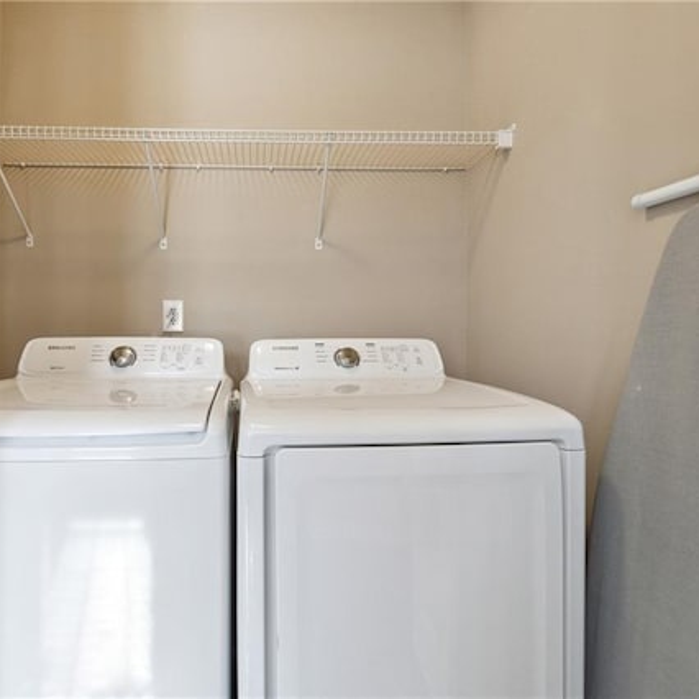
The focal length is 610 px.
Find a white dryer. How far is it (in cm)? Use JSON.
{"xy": [404, 527], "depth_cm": 118.1}
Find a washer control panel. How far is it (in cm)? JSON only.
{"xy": [123, 358], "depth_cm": 185.5}
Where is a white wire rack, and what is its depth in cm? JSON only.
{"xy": [227, 155], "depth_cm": 213.3}
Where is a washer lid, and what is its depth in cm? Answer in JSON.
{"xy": [58, 409], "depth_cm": 125.1}
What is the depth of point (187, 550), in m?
1.168
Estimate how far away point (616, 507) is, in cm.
127.1
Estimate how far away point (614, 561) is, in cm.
127.0
